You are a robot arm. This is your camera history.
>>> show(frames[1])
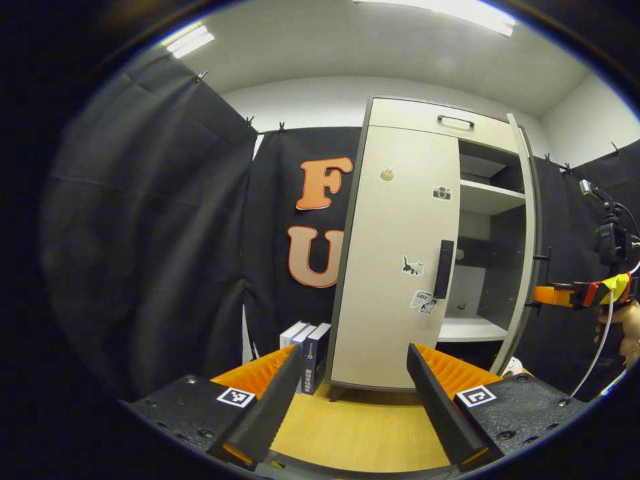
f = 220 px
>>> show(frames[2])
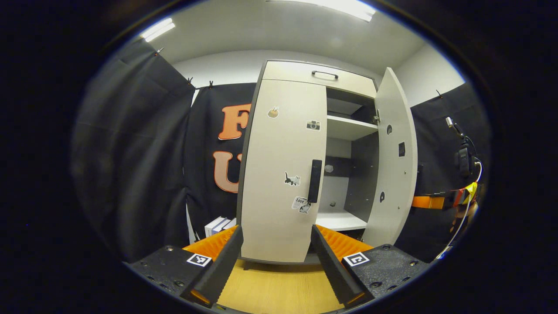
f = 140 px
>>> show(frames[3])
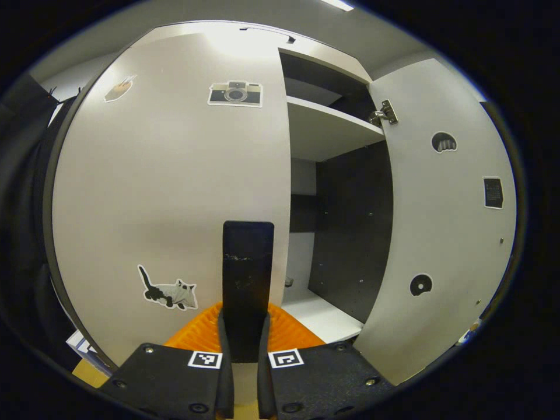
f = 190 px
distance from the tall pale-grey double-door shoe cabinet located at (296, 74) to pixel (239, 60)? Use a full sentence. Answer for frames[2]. The distance separating the tall pale-grey double-door shoe cabinet located at (296, 74) and pixel (239, 60) is roughly 109.4 cm.
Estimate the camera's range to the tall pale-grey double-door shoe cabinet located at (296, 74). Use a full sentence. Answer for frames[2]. The tall pale-grey double-door shoe cabinet located at (296, 74) lies at roughly 50.3 cm from the camera.
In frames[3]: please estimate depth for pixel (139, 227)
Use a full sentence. The range from the camera to pixel (139, 227) is 13.4 cm.
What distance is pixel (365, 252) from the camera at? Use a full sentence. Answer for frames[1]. The range from the camera to pixel (365, 252) is 50.1 cm.
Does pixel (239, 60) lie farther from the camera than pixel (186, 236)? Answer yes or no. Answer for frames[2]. yes
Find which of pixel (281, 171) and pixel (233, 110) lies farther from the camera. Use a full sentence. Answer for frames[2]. When pixel (281, 171) and pixel (233, 110) are compared by camera distance, the farther is pixel (233, 110).
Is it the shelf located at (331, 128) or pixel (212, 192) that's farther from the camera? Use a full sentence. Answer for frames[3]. Seen from the camera, of the shelf located at (331, 128) and pixel (212, 192) the further one is the shelf located at (331, 128).
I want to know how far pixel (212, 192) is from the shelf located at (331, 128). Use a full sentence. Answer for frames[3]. The shelf located at (331, 128) lies at a distance from pixel (212, 192) of about 27.6 cm.
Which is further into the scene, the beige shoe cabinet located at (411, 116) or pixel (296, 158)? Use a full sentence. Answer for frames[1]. Between the beige shoe cabinet located at (411, 116) and pixel (296, 158), the greater distance from the camera belongs to pixel (296, 158).
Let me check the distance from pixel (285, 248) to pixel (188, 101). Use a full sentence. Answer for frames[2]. The actual distance between pixel (285, 248) and pixel (188, 101) is close to 133.7 cm.
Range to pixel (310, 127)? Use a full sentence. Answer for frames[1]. From where the picture was taken, pixel (310, 127) is about 116.2 cm away.
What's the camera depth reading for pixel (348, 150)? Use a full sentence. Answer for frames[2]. The distance from the camera to pixel (348, 150) is 74.2 cm.
